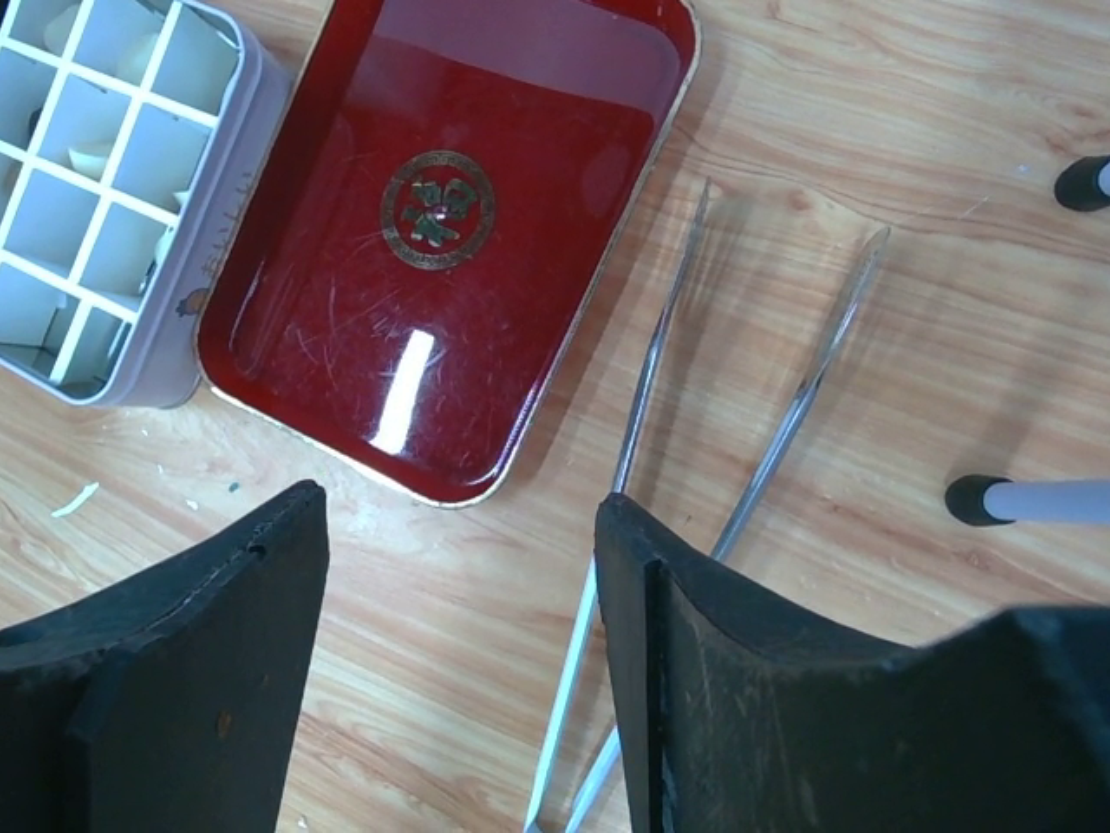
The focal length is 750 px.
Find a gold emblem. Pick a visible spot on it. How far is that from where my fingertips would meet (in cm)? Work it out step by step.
Where the fingertips would meet: pixel (458, 502), depth ≈ 14.9 cm
Gold emblem: pixel (437, 212), depth ≈ 34.4 cm
Ahead = object depth − fingertip depth = 34.4 − 14.9 = 19.5 cm
Right of the fingertips ≈ -1.7 cm
Down from the fingertips ≈ -11.0 cm
Straight-line distance = √(ahead² + right² + down²) = √(19.5² + (-1.7)² + (-11.0)²) = 22.5 cm
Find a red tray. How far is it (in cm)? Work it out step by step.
Position in the image: (483, 111)
Edge pixels: (285, 122), (599, 270)
Apparent size = √((599 − 285)² + (270 − 122)²) = 347 px
True size ≈ 16.4 cm
Distance from the camera = focal length × true size ÷ apparent size = 750 × 16.4 ÷ 347 = 35.4 cm
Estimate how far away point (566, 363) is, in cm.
33.2
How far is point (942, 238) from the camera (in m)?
0.30
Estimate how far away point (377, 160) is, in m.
0.35
